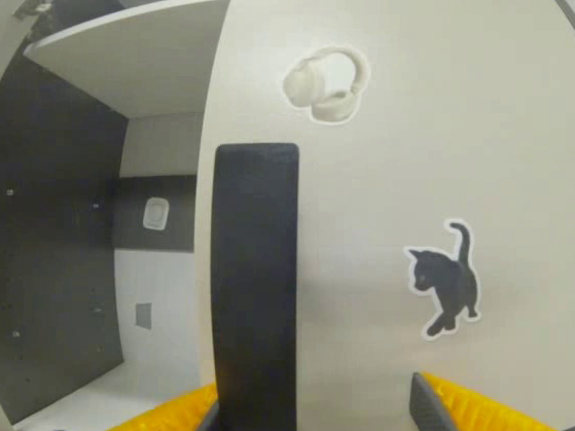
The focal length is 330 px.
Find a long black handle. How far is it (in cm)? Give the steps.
Position in the image: (257, 168)
Edge pixels: (210, 303), (295, 303)
Size in pixels = 295 - 210 = 85 px
Real size ~ 2.9 cm
Depth = focal length * real size / size in pixels = 330 * 2.9 / 85 = 11.3 cm
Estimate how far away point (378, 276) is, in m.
0.137
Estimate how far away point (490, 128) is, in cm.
13.6
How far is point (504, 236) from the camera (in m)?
0.137
